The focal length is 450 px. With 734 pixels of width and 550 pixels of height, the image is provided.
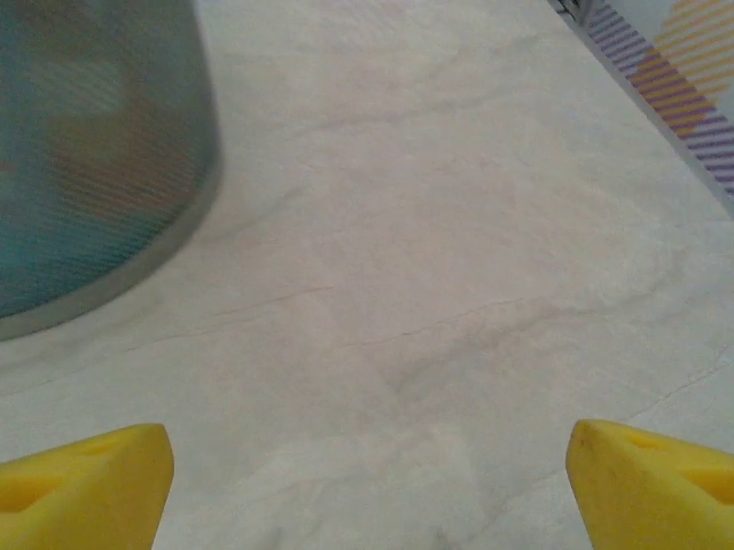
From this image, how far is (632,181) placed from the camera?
0.268 meters

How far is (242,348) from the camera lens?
0.656 feet

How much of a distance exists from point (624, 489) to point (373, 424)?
117mm

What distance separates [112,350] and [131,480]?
0.454 ft

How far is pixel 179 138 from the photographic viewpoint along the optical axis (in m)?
0.209

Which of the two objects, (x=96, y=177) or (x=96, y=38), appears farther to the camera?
(x=96, y=177)

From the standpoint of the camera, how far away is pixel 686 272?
23.0 cm

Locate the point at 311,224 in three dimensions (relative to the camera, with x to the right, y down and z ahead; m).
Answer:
(-0.027, -0.028, 0.243)

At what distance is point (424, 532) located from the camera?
0.526 ft

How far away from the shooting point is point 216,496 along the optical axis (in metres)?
0.165

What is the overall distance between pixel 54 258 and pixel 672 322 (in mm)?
280

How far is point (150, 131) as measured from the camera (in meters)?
0.191

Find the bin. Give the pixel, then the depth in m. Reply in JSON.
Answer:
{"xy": [92, 149], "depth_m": 0.174}

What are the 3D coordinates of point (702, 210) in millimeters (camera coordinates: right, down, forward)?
(195, -38, 256)

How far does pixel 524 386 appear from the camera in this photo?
0.193 metres

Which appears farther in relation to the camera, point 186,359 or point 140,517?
point 186,359

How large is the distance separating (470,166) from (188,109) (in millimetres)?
160

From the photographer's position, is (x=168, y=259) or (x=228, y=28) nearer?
(x=168, y=259)
